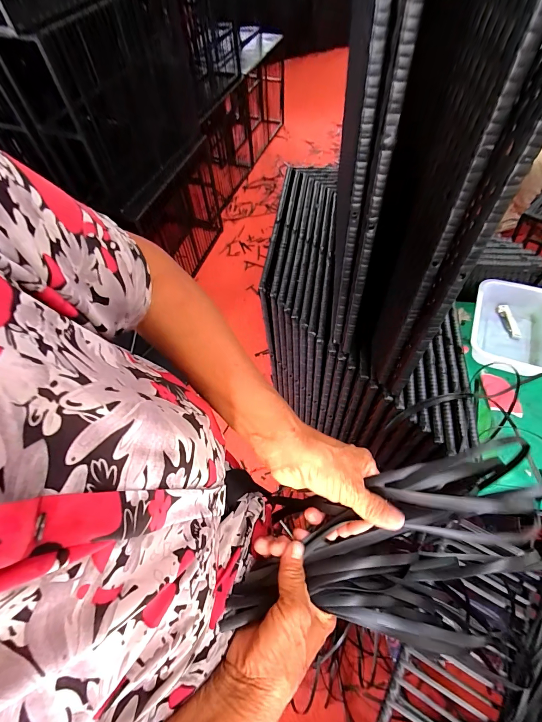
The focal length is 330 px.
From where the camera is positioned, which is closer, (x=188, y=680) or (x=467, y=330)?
(x=188, y=680)

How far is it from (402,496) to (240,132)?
112.28 inches

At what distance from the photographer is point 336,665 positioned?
82.6 centimetres

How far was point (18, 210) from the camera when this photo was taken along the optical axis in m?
0.196

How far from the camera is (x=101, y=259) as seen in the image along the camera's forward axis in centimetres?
24.8

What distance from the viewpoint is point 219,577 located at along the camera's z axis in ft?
0.845

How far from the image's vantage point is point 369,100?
399 millimetres

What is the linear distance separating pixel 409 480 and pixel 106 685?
251 millimetres

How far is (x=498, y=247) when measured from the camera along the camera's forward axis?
3.030 ft

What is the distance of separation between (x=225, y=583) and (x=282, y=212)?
1.061m

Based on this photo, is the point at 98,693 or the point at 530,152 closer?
the point at 98,693

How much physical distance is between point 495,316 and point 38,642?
113.8 cm

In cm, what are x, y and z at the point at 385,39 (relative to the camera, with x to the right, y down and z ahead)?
(11.5, -31.7, 35.6)

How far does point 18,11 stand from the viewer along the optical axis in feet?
2.983

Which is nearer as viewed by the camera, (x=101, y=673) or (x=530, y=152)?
(x=101, y=673)

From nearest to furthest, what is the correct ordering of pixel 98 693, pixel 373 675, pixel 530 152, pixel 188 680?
pixel 98 693
pixel 188 680
pixel 530 152
pixel 373 675

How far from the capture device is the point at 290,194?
3.781 ft

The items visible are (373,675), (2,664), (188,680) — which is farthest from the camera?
(373,675)

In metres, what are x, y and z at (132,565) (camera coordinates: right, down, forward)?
(-0.079, 0.118, 0.179)

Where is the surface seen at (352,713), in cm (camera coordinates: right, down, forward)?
(22.1, 96.0, 79.7)

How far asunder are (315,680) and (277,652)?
887 mm

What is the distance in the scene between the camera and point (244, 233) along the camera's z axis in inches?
81.69

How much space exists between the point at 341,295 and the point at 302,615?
53.0 cm
